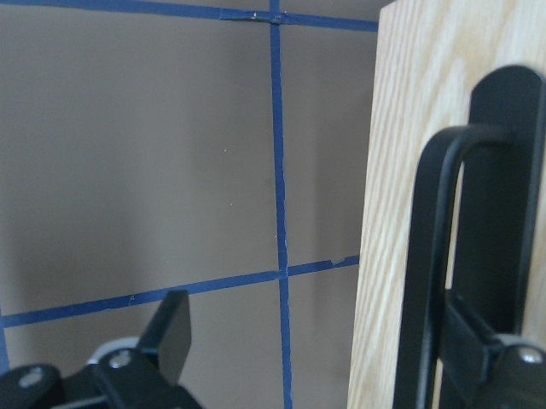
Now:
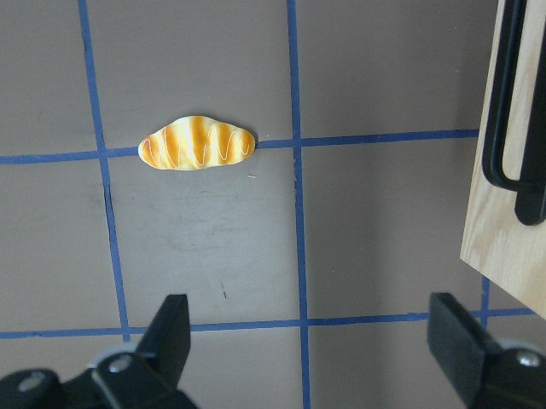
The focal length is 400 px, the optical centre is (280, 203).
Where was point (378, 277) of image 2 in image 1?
out of view
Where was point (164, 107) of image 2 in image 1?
out of view
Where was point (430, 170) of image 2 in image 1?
[208, 330]
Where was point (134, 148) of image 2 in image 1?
out of view
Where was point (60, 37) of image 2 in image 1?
out of view
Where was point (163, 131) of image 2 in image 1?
out of view
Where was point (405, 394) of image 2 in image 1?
out of view
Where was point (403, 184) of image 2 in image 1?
hidden
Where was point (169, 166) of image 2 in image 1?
out of view
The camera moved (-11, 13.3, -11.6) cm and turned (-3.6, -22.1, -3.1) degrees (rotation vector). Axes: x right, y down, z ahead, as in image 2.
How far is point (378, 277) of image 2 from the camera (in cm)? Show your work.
In image 1: out of view, so can't triangulate
Estimated depth ≈ 51.6 cm
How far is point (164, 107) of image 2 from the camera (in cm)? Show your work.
In image 1: out of view, so can't triangulate
Estimated depth ≈ 47.3 cm
